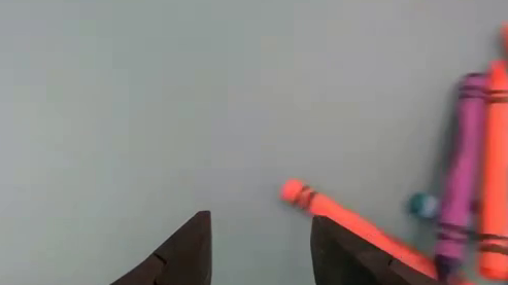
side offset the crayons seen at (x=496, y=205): 3.3 in right.
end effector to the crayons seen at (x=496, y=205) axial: 0.4 in.
